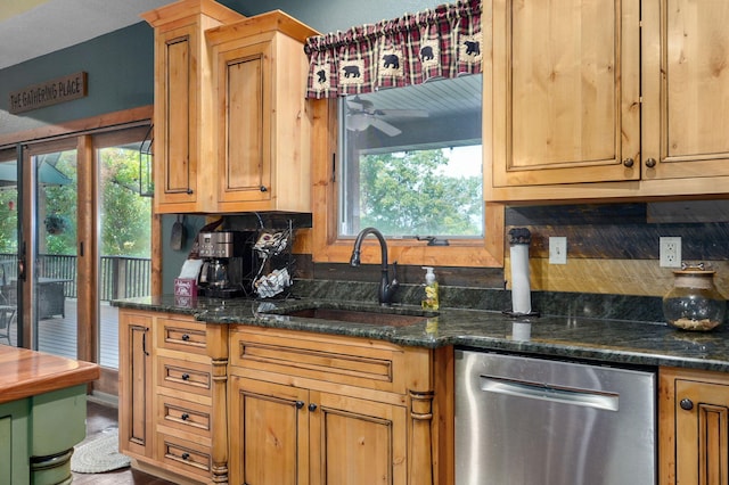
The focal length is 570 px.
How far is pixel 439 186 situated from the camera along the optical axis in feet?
9.31

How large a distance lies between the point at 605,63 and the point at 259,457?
203 cm

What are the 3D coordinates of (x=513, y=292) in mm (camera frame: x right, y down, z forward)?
(622, 207, 2379)

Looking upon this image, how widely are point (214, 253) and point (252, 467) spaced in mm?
1186

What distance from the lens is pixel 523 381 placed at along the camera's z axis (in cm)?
183

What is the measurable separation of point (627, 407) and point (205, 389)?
1.79m

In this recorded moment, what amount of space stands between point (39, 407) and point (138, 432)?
78.4 inches

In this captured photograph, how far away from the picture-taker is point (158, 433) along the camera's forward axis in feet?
9.20

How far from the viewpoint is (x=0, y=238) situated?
16.6 ft

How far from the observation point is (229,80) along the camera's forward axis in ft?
9.84

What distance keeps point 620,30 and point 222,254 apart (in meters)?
2.17

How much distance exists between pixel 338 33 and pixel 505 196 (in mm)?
1346

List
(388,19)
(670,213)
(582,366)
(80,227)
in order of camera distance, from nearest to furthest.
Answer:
(582,366), (670,213), (388,19), (80,227)

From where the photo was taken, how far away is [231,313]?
252cm

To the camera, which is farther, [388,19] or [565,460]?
[388,19]

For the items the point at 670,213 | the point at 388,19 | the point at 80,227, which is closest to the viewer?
the point at 670,213

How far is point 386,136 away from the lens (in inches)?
119

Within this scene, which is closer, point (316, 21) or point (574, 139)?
point (574, 139)

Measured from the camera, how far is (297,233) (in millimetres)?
3156

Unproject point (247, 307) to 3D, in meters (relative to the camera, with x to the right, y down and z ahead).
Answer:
(-0.56, 0.31, 2.71)

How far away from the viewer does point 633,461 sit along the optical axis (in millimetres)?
1642

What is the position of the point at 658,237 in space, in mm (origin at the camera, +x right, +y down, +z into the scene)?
(1130, -20, 2184)

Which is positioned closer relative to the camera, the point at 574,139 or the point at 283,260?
the point at 574,139
